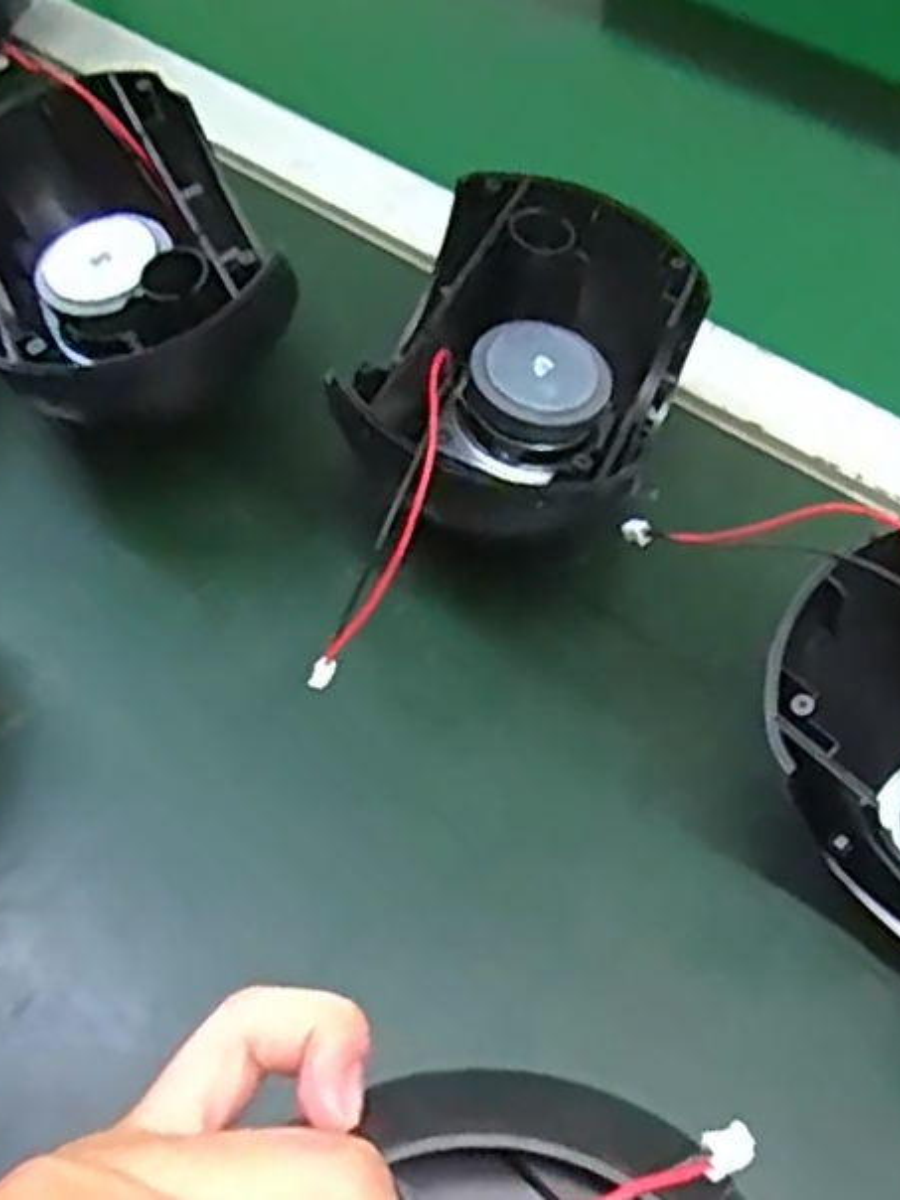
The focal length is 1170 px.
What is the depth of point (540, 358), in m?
0.35
